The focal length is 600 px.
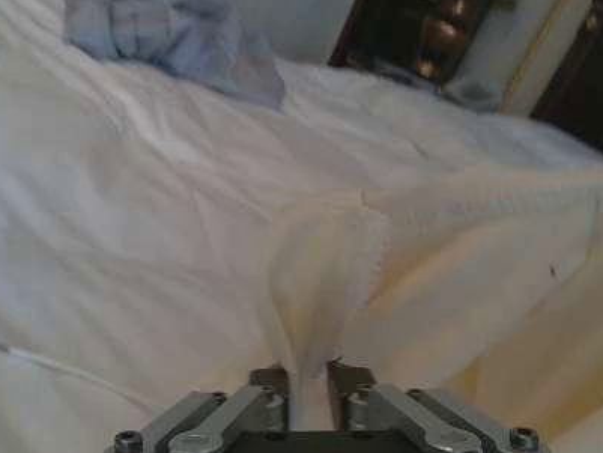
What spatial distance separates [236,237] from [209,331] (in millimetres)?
163

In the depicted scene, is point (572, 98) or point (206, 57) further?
point (572, 98)

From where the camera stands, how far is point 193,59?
3.289 ft

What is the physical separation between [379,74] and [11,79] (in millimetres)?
1900

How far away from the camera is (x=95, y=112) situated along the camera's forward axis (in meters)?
0.676

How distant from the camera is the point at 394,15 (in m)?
3.683

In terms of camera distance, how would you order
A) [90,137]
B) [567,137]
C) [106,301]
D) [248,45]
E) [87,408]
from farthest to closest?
[567,137] > [248,45] > [90,137] > [106,301] > [87,408]

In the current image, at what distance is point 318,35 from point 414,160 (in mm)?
2801

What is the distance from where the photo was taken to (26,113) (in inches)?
22.90

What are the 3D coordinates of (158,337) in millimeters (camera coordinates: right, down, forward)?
(-95, 74, 389)

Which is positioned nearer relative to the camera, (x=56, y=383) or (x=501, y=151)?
(x=56, y=383)

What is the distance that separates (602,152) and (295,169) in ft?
5.420

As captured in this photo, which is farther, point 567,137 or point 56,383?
point 567,137

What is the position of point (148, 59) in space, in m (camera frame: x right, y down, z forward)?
(-0.252, -0.273, 0.968)

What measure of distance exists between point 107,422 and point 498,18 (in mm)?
2687

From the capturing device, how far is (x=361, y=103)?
4.976ft

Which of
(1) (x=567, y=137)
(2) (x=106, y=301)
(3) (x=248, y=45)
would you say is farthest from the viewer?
(1) (x=567, y=137)

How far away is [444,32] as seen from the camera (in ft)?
8.254

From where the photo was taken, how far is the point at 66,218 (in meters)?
0.465

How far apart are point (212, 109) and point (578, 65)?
1.770 m

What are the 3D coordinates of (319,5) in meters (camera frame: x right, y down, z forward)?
(0.105, -1.331, 3.619)

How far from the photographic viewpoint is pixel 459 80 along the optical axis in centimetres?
246.3

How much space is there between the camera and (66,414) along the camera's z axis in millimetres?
299
